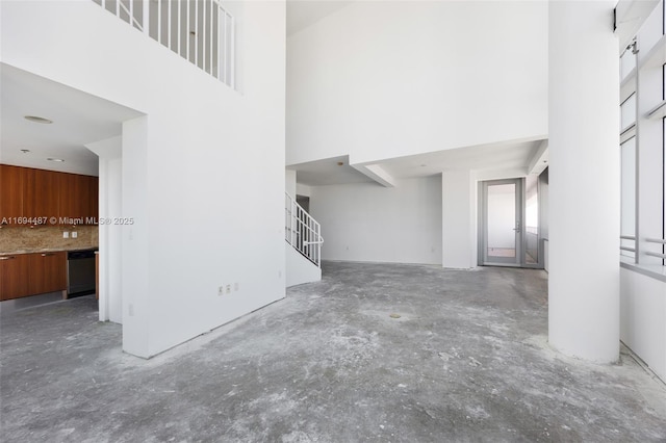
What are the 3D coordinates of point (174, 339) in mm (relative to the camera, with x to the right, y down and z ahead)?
(-1597, 1188, 2695)

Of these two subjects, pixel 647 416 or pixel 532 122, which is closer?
pixel 647 416

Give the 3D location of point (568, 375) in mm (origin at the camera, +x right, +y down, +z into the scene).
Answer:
(1856, 1217, 2109)

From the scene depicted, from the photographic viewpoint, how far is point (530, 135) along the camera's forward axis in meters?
4.27

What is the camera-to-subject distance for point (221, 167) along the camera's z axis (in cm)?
325

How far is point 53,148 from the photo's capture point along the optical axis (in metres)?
3.47

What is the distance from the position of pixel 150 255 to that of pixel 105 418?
1.24 meters

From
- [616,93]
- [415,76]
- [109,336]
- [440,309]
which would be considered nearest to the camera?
[616,93]

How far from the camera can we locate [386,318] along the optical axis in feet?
11.3

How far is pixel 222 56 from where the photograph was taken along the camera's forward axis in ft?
12.0

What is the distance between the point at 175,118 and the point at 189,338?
231cm

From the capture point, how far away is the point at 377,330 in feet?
10.1

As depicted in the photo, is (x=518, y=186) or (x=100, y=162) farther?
(x=518, y=186)

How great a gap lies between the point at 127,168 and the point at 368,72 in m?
5.05

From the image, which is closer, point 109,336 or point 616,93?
point 616,93

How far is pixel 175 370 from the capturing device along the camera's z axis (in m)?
2.25

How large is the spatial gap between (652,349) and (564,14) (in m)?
2.94

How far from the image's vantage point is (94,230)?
5.54 m

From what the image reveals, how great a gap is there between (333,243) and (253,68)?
21.8 ft

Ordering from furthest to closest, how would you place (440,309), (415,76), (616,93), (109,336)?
1. (415,76)
2. (440,309)
3. (109,336)
4. (616,93)

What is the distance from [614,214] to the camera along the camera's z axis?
2.25m

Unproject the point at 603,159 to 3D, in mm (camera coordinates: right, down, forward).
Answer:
(2262, -519, 2244)

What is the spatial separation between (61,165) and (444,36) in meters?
7.16
